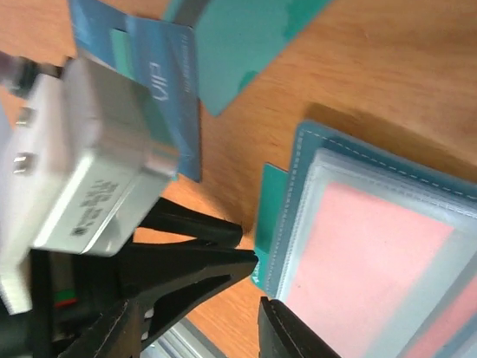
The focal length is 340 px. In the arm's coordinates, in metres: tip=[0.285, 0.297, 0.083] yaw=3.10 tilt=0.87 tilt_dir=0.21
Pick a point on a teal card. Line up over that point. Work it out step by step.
Teal card: at (243, 27)
Going straight down, the gripper lands at: (322, 223)
Offset right in the picture ≈ -0.055 m
Offset up in the picture ≈ 0.059 m
Picture right, in the arm's axes = (cos(yaw), sin(yaw)) = (cos(3.10), sin(3.10)) = (-0.999, 0.042)
Picture up, in the arm's axes = (-sin(yaw), cos(yaw)) = (-0.042, -0.999)
Move = offset right * picture right + offset up * picture up = -0.055 * (-0.999, 0.042) + 0.059 * (-0.042, -0.999) = (0.052, -0.061) m
Goal = tip + move = (0.285, 0.297) + (0.052, -0.061) = (0.337, 0.236) m
Distance to move = sqrt(0.052^2 + (-0.061)^2) = 0.080 m
Lined up before the move (within 0.02 m)? 0.080 >= 0.02, so no
